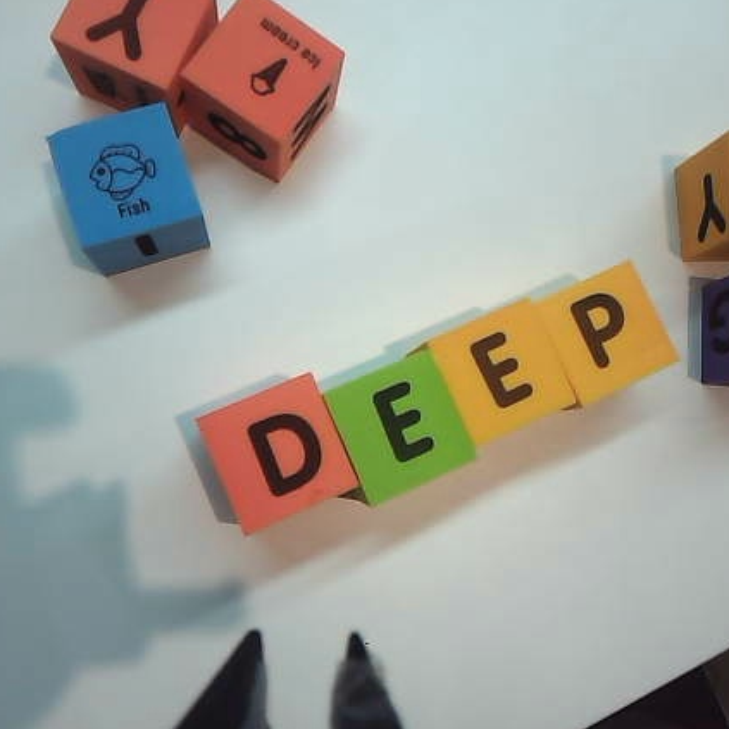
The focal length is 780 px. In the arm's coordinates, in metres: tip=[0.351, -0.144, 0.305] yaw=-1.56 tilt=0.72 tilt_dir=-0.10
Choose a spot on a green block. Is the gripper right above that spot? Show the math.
Green block: at (397, 417)
Going straight down, the gripper lands at: (297, 555)
Gap right in the picture ≈ 0.039 m
Gap up in the picture ≈ 0.059 m
Picture right, in the arm's axes = (cos(yaw), sin(yaw)) = (cos(-1.56), sin(-1.56)) = (0.011, -1.000)
Picture up, in the arm's axes = (-sin(yaw), cos(yaw)) = (1.000, 0.011)
Move = gap right * picture right + gap up * picture up = 0.039 * (0.011, -1.000) + 0.059 * (1.000, 0.011) = (0.059, -0.038) m
Goal = tip + move = (0.351, -0.144) + (0.059, -0.038) = (0.410, -0.182) m
Distance to move = sqrt(0.059^2 + (-0.038)^2) = 0.070 m
Lined up (within 0.02 m)? 0.070 >= 0.02, so no
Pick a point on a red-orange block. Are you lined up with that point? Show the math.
Red-orange block: at (274, 443)
Going straight down, the gripper lands at: (297, 555)
Gap right in the picture ≈ -0.012 m
Gap up in the picture ≈ 0.046 m
Picture right, in the arm's axes = (cos(yaw), sin(yaw)) = (cos(-1.56), sin(-1.56)) = (0.011, -1.000)
Picture up, in the arm's axes = (-sin(yaw), cos(yaw)) = (1.000, 0.011)
Move = gap right * picture right + gap up * picture up = -0.012 * (0.011, -1.000) + 0.046 * (1.000, 0.011) = (0.046, 0.013) m
Goal = tip + move = (0.351, -0.144) + (0.046, 0.013) = (0.397, -0.131) m
Distance to move = sqrt(0.046^2 + 0.013^2) = 0.048 m
Lined up (within 0.02 m)? 0.048 >= 0.02, so no
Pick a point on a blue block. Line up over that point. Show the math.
Blue block: at (121, 168)
Going straight down, the gripper lands at: (297, 555)
Gap right in the picture ≈ -0.078 m
Gap up in the picture ≈ 0.154 m
Picture right, in the arm's axes = (cos(yaw), sin(yaw)) = (cos(-1.56), sin(-1.56)) = (0.011, -1.000)
Picture up, in the arm's axes = (-sin(yaw), cos(yaw)) = (1.000, 0.011)
Move = gap right * picture right + gap up * picture up = -0.078 * (0.011, -1.000) + 0.154 * (1.000, 0.011) = (0.153, 0.080) m
Goal = tip + move = (0.351, -0.144) + (0.153, 0.080) = (0.504, -0.064) m
Distance to move = sqrt(0.153^2 + 0.080^2) = 0.173 m
Already lined up (within 0.02 m)? 0.173 >= 0.02, so no
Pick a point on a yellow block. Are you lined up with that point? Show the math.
Yellow block: at (612, 340)
Going straight down, the gripper lands at: (297, 555)
Gap right in the picture ≈ 0.132 m
Gap up in the picture ≈ 0.096 m
Picture right, in the arm's axes = (cos(yaw), sin(yaw)) = (cos(-1.56), sin(-1.56)) = (0.011, -1.000)
Picture up, in the arm's axes = (-sin(yaw), cos(yaw)) = (1.000, 0.011)
Move = gap right * picture right + gap up * picture up = 0.132 * (0.011, -1.000) + 0.096 * (1.000, 0.011) = (0.097, -0.131) m
Goal = tip + move = (0.351, -0.144) + (0.097, -0.131) = (0.448, -0.275) m
Distance to move = sqrt(0.097^2 + (-0.131)^2) = 0.163 m
Lined up (within 0.02 m)? 0.163 >= 0.02, so no
